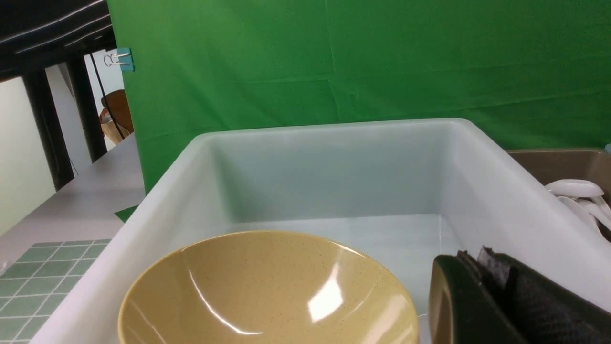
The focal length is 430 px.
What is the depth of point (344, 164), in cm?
64.4
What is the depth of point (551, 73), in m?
0.622
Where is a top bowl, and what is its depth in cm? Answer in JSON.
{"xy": [267, 291], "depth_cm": 42.0}
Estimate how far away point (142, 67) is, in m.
0.648
